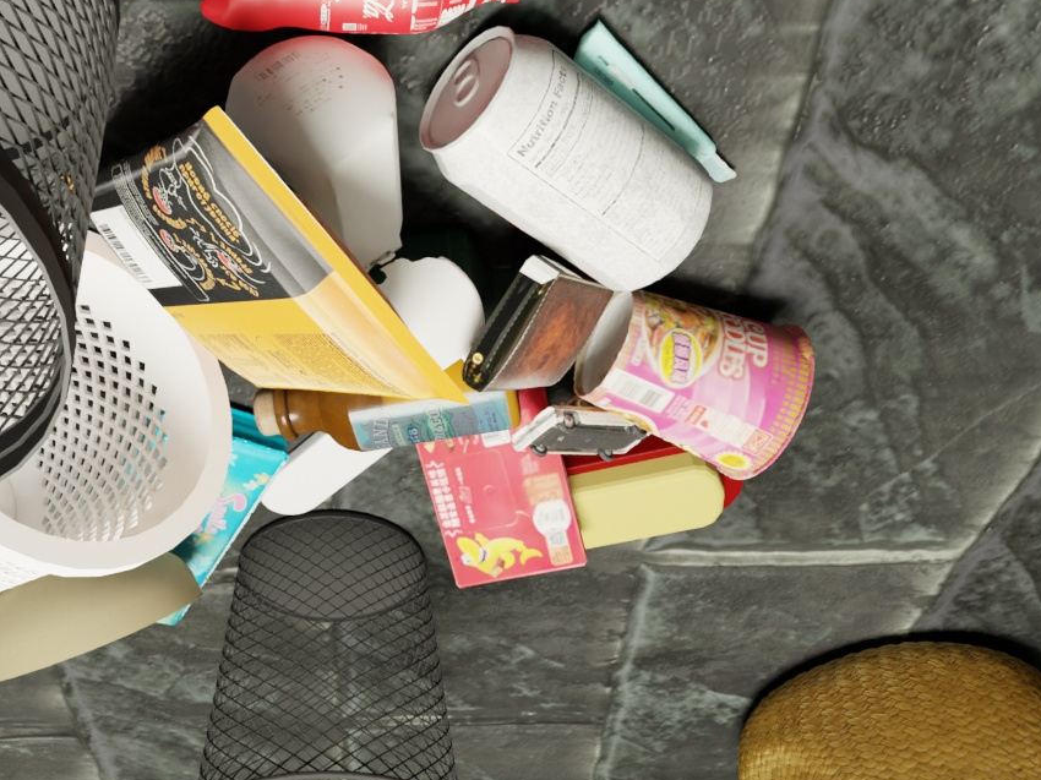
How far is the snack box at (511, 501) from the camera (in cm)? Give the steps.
Edge pixels: (482, 434), (516, 578)
Physical span ≈ 9.6 cm
Span in the image = √((516 − 482)² + (578 − 434)²) = 148 px
Focal length ≈ 1120 px
Distance = focal length × physical span / span in the image = 1120 × 9.6 / 148 = 72.6 cm
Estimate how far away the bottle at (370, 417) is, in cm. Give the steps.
Edge pixels: (255, 421), (518, 422)
Physical span ≈ 15.8 cm
Span in the image = √((518 − 255)² + (422 − 421)²) = 263 px
Distance = focal length × physical span / span in the image = 1120 × 15.8 / 263 = 67.3 cm
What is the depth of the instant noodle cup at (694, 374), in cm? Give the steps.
Edge pixels: (600, 318), (800, 424)
Physical span ≈ 13.2 cm
Span in the image = √((800 − 600)² + (424 − 318)²) = 226 px
Distance = focal length × physical span / span in the image = 1120 × 13.2 / 226 = 65.4 cm
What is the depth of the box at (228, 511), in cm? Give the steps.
Edge pixels: (260, 433), (198, 585)
Physical span ≈ 11.5 cm
Span in the image = √((260 − 198)² + (585 − 433)²) = 164 px
Distance = focal length × physical span / span in the image = 1120 × 11.5 / 164 = 78.5 cm
